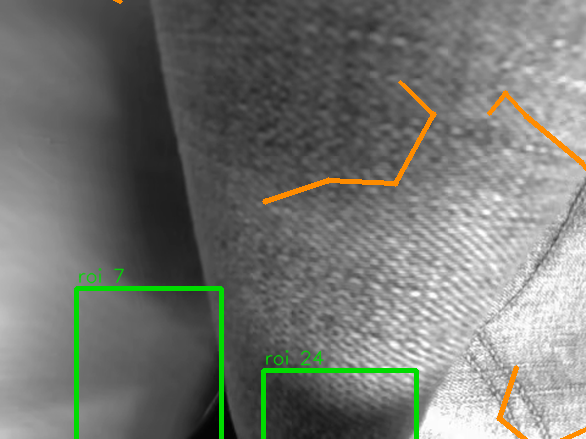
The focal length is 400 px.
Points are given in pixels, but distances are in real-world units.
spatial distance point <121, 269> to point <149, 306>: 0.5 in
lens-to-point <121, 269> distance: 4.0 in
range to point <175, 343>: 4.5 in
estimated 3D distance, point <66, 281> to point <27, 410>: 1.6 in
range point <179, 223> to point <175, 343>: 1.5 in
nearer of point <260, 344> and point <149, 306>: Point <260, 344>
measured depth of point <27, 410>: 4.1 in
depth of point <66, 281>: 3.8 in
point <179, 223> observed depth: 4.0 in
